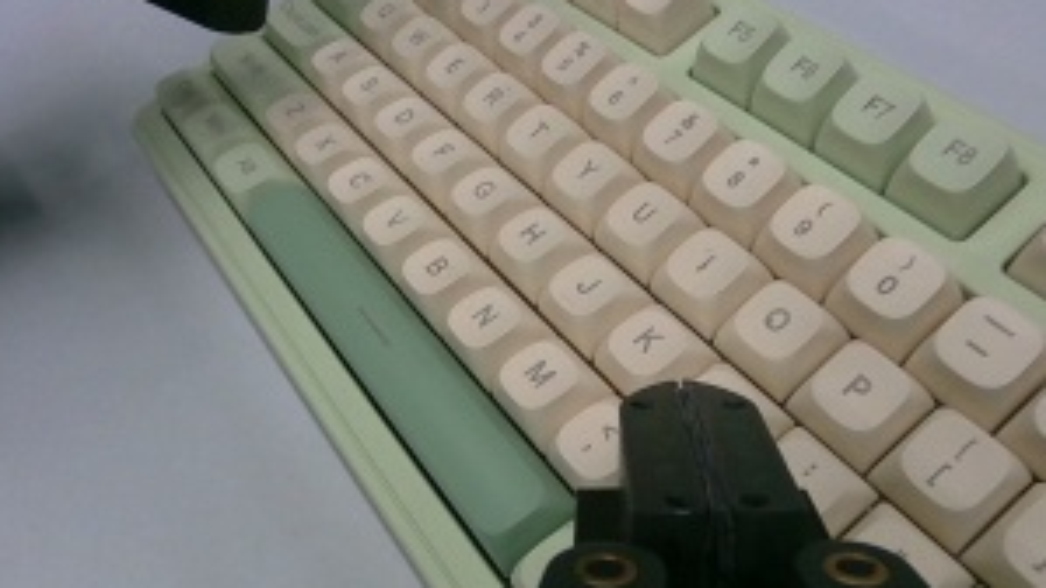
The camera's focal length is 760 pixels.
I need to know which of the green space bar @ column 505, row 491 and the keyboard is farther from the camera. Answer in JSON.

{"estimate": "keyboard"}

What's the grasp width for the green space bar @ column 505, row 491, in millimetres? Answer in JSON.

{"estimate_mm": 17}

How distant is the green space bar @ column 505, row 491 from the keyboard @ column 550, row 190, in millimetres? Answer in JSON.

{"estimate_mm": 71}

